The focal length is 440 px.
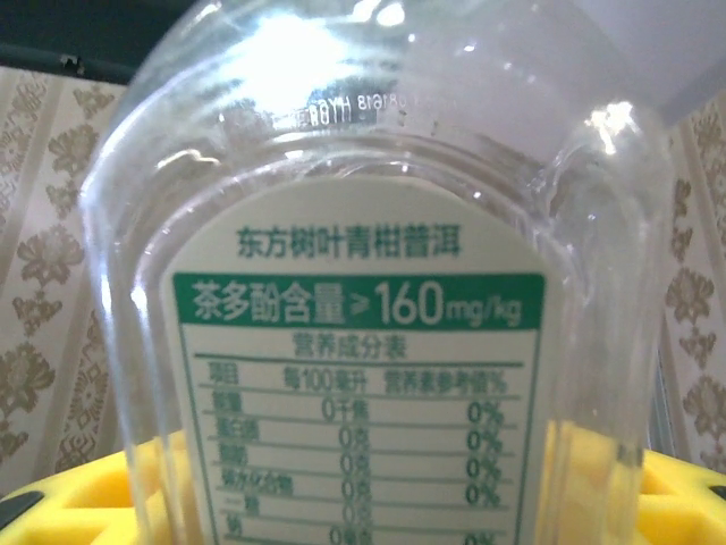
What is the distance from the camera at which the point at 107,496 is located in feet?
0.209

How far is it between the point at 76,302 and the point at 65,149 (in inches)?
7.55

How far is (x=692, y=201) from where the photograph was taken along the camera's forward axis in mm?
559

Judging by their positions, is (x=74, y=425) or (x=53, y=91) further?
(x=53, y=91)

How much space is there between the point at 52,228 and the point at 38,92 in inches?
7.20

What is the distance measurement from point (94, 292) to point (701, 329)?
2.336 ft

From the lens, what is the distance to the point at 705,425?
51.4 cm

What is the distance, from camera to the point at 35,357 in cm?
46.1

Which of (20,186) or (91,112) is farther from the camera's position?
(91,112)

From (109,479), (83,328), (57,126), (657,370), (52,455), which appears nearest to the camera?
(109,479)

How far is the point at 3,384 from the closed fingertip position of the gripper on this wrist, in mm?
519

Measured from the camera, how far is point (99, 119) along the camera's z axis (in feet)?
1.793

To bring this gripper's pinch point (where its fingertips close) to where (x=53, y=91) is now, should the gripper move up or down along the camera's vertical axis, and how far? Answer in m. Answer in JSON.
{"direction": "up", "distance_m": 0.261}

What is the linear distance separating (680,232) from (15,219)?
0.810 metres

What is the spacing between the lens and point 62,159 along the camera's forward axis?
0.524m

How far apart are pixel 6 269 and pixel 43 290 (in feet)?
0.149

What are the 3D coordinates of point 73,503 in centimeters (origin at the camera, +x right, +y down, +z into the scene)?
(-4.1, 3.2, 6.1)

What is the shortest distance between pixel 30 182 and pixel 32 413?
0.859 ft

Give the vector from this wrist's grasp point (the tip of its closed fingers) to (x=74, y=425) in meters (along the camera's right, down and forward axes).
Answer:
(-0.302, 0.122, 0.357)

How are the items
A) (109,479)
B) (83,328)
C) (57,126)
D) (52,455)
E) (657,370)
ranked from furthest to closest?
(657,370), (57,126), (83,328), (52,455), (109,479)

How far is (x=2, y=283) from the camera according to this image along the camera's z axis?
0.474 m

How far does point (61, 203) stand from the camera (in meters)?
0.510

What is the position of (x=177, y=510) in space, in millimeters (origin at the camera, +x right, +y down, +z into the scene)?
(-25, 32, 59)

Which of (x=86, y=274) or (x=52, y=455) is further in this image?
(x=86, y=274)

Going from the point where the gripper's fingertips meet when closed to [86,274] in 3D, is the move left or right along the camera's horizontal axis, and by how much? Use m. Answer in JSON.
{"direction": "left", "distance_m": 0.316}

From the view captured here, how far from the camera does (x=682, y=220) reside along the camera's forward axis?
1.871 feet

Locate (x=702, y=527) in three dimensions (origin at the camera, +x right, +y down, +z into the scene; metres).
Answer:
(0.041, 0.031, 0.054)
